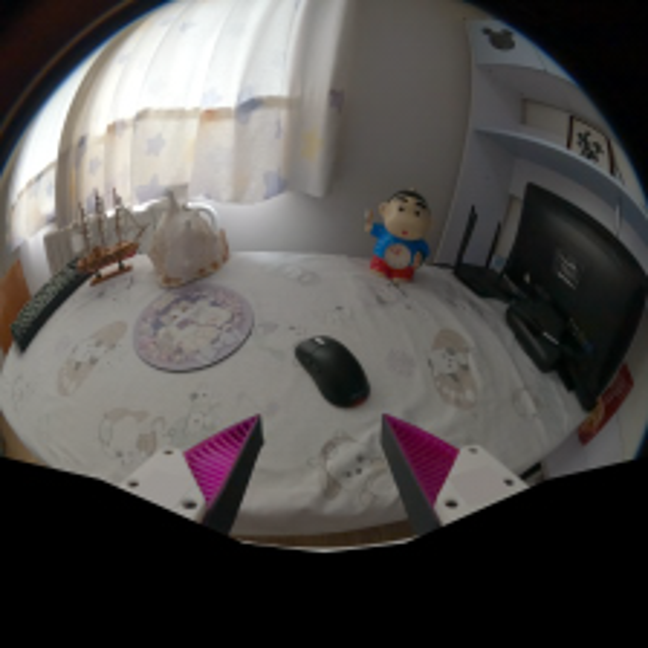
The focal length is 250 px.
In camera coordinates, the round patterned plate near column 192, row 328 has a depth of 0.377 m.
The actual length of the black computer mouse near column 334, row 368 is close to 0.109 m.
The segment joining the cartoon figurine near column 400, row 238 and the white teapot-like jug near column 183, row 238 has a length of 0.464 m.
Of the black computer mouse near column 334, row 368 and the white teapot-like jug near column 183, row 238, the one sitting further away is the white teapot-like jug.
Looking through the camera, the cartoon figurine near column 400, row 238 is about 0.535 m away.
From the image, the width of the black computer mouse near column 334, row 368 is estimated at 0.061 m.
